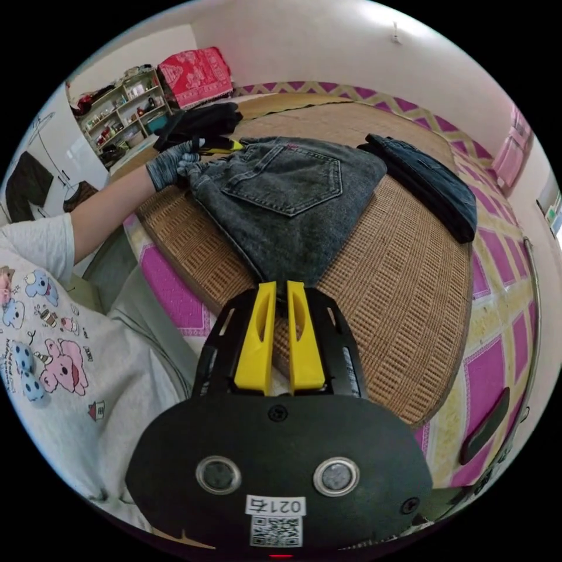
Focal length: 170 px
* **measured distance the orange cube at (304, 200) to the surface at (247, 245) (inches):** not visible
